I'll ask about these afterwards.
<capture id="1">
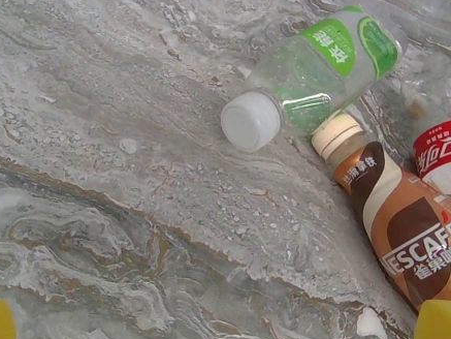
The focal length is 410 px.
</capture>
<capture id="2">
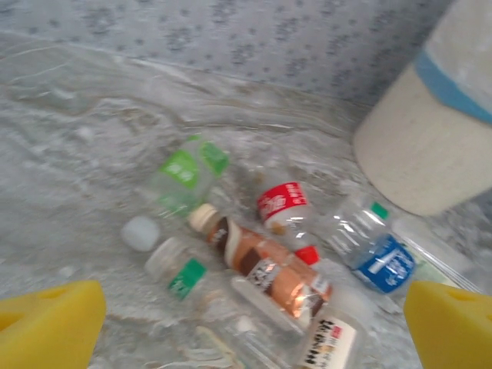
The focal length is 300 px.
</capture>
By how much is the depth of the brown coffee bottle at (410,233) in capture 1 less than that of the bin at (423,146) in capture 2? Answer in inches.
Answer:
8.3 in.
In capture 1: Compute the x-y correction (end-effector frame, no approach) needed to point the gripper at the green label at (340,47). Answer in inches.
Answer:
Right: 3.2 in / up: 1.3 in.
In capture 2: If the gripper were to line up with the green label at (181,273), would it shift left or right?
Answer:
Left.
